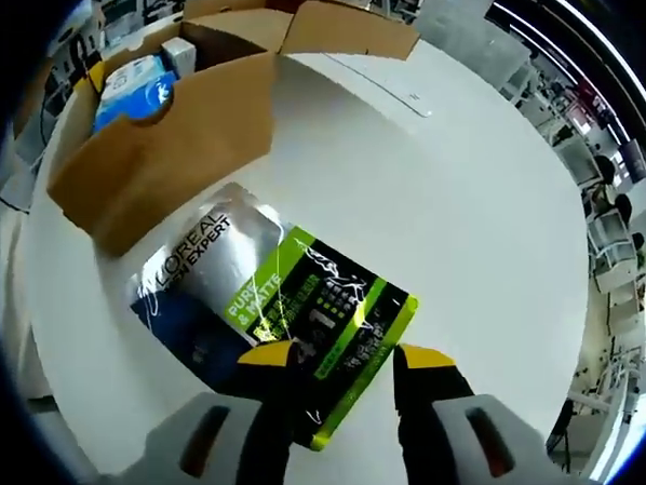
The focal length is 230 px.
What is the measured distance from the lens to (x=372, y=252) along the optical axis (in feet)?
0.515

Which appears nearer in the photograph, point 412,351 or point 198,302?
point 412,351

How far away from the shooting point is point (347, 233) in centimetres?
15.9

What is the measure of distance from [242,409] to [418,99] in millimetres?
372

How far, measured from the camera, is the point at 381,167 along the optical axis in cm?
19.0

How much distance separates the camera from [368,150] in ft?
0.644

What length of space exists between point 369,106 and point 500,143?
0.838 feet

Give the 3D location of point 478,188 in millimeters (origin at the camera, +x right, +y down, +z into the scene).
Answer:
(173, -61, 208)

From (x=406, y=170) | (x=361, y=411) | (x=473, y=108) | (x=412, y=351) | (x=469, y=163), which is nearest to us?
(x=412, y=351)

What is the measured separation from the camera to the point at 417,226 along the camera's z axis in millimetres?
172

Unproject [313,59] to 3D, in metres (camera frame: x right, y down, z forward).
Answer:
(-0.020, -0.283, 0.270)

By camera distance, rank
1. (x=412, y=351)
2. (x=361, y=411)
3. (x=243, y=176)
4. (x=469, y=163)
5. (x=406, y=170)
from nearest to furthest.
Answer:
(x=412, y=351), (x=361, y=411), (x=243, y=176), (x=406, y=170), (x=469, y=163)

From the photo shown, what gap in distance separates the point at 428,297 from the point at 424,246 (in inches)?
1.59

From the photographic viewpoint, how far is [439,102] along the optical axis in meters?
0.278

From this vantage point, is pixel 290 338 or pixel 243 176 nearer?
pixel 290 338

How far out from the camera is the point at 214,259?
0.443 feet

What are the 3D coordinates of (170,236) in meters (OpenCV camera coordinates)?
(-0.111, -0.005, 0.138)

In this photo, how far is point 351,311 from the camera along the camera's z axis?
13.6 centimetres

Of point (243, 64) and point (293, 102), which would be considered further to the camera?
point (293, 102)

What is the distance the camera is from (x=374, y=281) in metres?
0.145

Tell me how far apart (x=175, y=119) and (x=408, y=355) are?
0.544 feet

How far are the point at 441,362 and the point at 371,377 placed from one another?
5.9cm

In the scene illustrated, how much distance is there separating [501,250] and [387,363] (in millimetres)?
167
